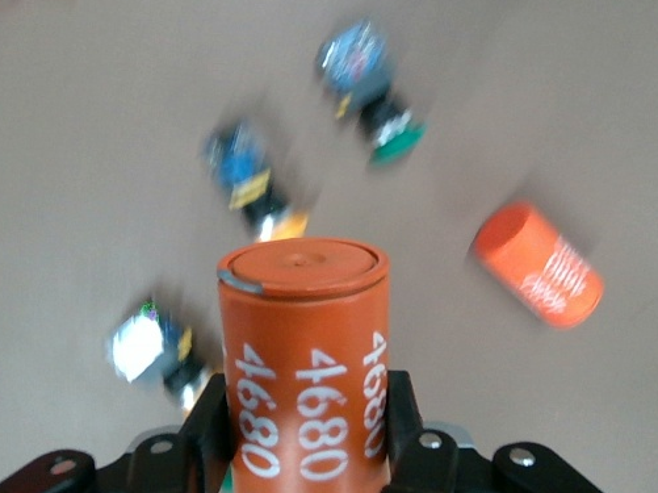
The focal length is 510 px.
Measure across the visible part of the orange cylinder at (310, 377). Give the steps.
Physical span ≈ 4.1 cm
Opposite edges: (226, 377), (386, 377)
Span in the image = 386 − 226 = 160 px
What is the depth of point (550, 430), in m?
0.408
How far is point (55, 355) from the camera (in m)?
0.344
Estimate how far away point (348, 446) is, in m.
0.125
